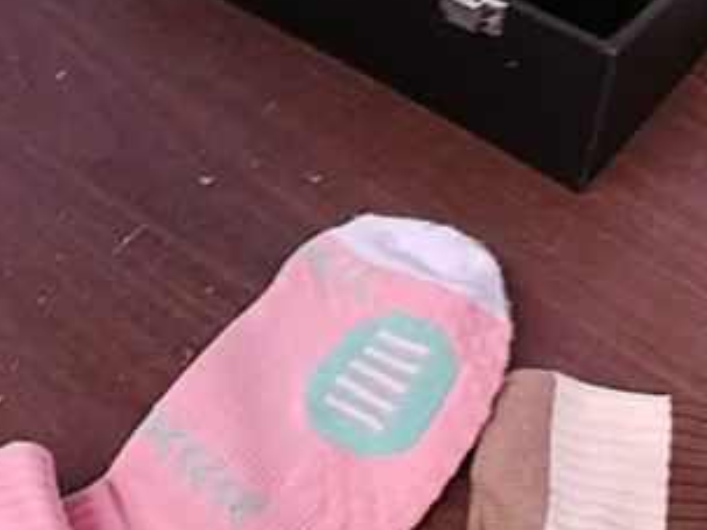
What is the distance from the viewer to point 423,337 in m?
0.26

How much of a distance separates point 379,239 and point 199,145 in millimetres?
115

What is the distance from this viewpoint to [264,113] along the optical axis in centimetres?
36.9

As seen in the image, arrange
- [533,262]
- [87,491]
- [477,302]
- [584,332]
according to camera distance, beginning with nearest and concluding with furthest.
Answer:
[87,491], [477,302], [584,332], [533,262]

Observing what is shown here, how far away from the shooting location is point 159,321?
0.969 ft

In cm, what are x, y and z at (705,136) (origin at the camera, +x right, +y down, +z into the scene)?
(17.2, -6.0, 35.7)

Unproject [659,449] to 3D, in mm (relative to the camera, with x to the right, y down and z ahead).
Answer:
(104, 64, 254)

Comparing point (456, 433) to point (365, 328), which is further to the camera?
point (365, 328)

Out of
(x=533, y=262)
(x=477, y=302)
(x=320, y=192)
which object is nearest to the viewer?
(x=477, y=302)

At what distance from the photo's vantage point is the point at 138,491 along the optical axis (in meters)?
0.24

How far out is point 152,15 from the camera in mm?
426

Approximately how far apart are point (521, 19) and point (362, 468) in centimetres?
17.7

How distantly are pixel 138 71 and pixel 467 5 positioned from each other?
0.598 ft

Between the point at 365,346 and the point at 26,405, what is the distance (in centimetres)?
12.6

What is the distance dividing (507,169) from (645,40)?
0.275 feet

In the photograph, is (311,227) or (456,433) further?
(311,227)

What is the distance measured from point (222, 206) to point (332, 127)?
67mm

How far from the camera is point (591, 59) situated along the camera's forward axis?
11.15 inches

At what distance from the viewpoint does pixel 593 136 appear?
30.8cm

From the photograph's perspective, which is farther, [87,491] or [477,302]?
[477,302]

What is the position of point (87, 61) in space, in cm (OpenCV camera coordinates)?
(-14.3, -10.8, 40.0)

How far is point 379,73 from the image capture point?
0.38 meters

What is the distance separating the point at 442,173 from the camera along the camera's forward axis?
0.34 metres
